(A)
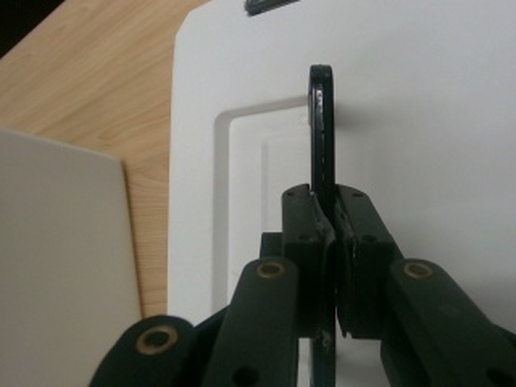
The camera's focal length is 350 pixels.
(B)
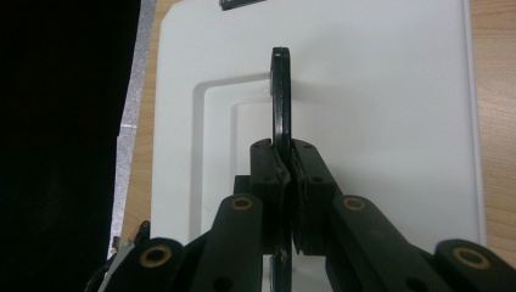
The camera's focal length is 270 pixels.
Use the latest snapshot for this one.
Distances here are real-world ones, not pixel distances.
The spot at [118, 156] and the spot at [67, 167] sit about 25 centimeters from each other.
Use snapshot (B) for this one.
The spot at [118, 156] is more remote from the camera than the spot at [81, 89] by 24 centimeters.
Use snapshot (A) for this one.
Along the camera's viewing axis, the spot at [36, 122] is 47 centimeters out.
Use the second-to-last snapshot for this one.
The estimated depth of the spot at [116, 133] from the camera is 36 centimeters.
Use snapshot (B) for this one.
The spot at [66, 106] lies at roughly 92 centimeters from the camera.
